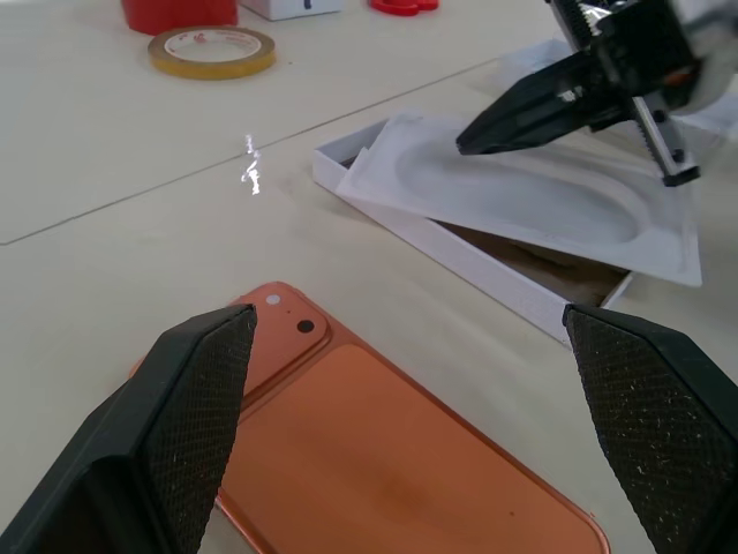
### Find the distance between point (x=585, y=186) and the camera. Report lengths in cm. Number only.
25.8

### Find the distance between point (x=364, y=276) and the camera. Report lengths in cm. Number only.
21.9

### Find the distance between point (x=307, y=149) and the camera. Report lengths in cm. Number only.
30.0

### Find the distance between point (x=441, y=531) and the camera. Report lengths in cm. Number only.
13.0

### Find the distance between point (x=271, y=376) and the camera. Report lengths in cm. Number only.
16.4

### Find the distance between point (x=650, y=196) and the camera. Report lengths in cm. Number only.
23.9

